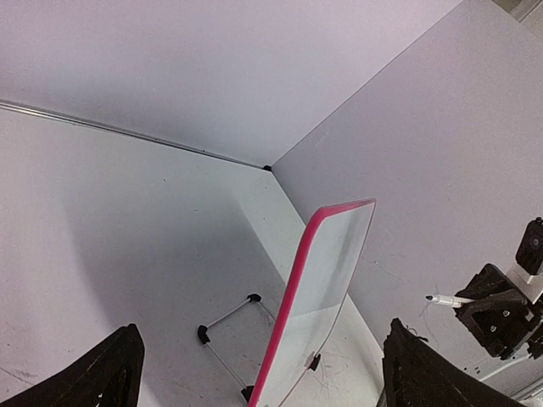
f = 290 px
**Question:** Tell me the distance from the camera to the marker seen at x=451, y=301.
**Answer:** 0.201 meters

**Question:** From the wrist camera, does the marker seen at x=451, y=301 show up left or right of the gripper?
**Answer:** right

